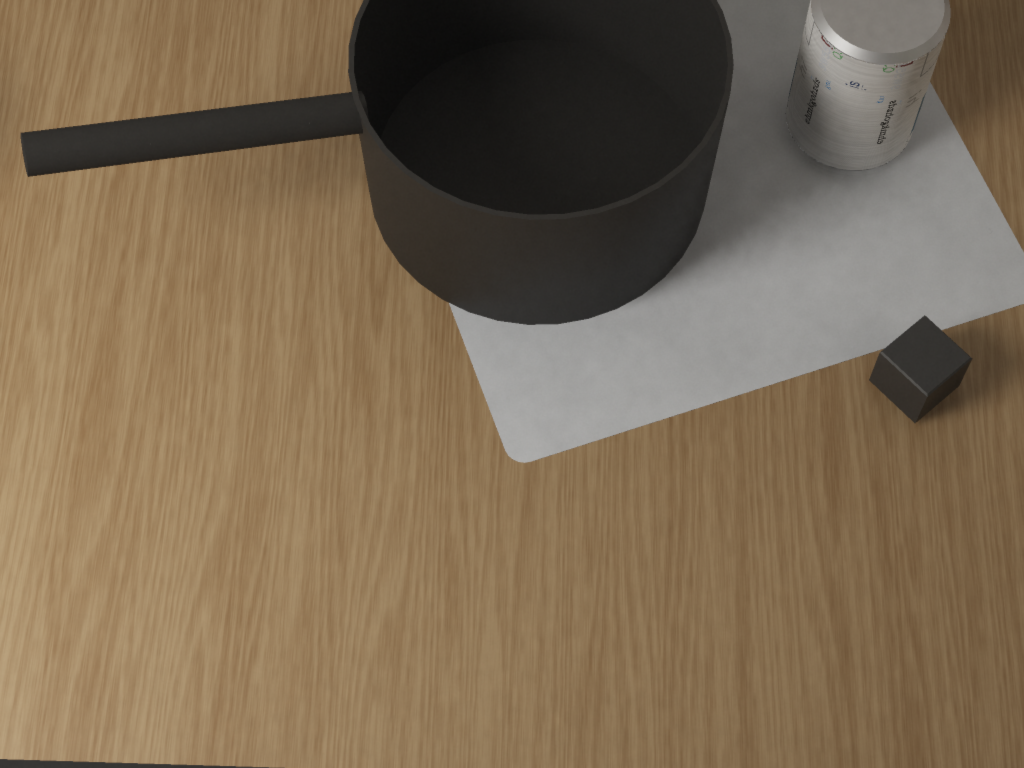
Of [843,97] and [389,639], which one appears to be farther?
[843,97]

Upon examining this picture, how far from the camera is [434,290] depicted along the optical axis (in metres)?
1.023

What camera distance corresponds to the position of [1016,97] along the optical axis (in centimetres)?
108.7

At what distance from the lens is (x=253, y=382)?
1003mm

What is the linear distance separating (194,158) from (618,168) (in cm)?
24.5

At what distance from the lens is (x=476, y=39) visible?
3.572ft

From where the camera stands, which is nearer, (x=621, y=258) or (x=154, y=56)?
(x=621, y=258)

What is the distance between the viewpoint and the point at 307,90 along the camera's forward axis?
1.089 meters

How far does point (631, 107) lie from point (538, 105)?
0.178 feet

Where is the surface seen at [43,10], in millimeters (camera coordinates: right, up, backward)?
(-282, 225, -1115)

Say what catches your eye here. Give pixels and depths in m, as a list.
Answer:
- block (920, 369): 0.968 m

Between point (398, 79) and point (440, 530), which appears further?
point (398, 79)

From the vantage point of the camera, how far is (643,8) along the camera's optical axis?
104.3 cm

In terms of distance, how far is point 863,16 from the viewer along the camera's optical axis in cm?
97.6

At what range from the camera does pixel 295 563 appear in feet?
3.138

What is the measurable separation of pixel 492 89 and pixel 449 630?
33.1 centimetres

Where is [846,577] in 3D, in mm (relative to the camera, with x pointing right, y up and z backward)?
(172, -100, -953)

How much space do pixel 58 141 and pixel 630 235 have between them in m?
0.290
